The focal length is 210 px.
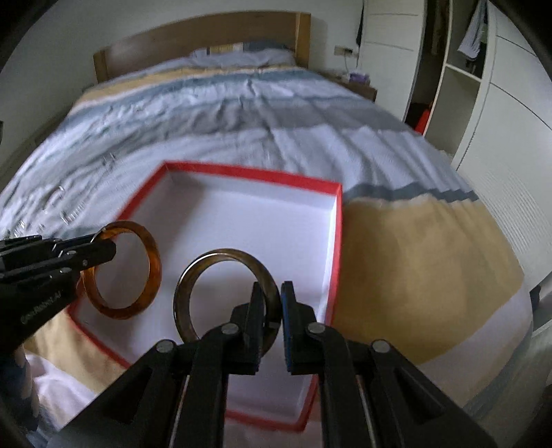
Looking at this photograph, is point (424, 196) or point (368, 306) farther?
point (424, 196)

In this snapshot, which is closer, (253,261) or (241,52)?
(253,261)

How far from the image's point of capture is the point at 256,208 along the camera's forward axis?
0.733 ft

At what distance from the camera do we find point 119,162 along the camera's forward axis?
0.302 meters

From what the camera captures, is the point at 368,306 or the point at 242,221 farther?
the point at 242,221

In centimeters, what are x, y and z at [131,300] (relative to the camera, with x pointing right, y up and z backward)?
(-13.0, -6.3, -15.6)

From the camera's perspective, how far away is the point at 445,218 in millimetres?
201

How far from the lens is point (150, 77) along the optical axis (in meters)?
0.915

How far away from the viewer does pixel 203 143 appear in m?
0.311

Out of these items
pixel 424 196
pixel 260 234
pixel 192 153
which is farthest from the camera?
pixel 192 153

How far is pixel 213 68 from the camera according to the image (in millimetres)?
1017

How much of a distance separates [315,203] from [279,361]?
0.510ft

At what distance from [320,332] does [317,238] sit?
0.130 meters

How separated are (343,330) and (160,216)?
0.712ft

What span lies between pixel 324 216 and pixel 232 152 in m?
0.166

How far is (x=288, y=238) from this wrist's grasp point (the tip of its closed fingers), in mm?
77

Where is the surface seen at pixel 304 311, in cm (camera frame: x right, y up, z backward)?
(1.5, -3.7, -9.3)

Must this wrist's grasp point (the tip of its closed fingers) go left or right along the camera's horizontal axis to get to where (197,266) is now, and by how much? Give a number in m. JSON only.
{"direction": "left", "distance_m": 0.052}

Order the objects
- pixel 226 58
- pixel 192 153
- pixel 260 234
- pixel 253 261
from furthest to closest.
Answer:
pixel 226 58 > pixel 192 153 > pixel 260 234 > pixel 253 261

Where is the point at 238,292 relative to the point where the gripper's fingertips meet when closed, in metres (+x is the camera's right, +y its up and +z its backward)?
(-0.029, -0.013, -0.039)

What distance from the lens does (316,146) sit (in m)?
0.301

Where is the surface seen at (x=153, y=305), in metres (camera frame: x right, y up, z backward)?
(-0.104, -0.064, -0.156)

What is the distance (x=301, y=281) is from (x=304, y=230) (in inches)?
2.15

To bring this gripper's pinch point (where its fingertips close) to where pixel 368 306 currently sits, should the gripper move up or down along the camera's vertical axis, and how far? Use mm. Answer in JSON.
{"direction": "down", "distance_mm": 23}

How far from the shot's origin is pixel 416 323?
13.6cm

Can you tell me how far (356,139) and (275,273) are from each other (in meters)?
0.280

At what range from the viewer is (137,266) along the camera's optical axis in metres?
0.178
